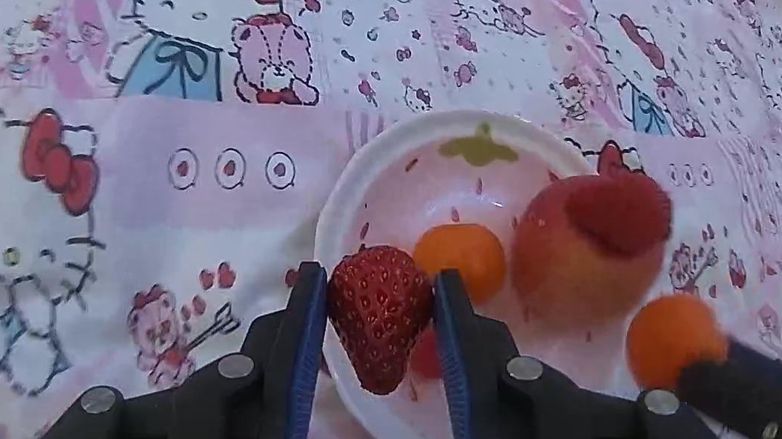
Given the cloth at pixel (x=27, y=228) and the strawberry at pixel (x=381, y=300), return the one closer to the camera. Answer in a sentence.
Between the cloth at pixel (x=27, y=228) and the strawberry at pixel (x=381, y=300), the one that comes first in depth is the strawberry.

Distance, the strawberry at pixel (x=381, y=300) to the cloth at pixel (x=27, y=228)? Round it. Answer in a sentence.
In the real scene, the strawberry at pixel (x=381, y=300) and the cloth at pixel (x=27, y=228) are separated by 16cm, point to point.

